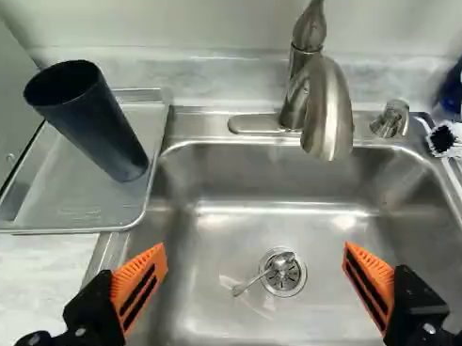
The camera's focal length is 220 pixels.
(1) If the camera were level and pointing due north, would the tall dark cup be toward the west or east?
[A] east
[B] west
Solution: B
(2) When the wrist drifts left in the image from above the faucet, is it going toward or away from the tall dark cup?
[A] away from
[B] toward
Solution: B
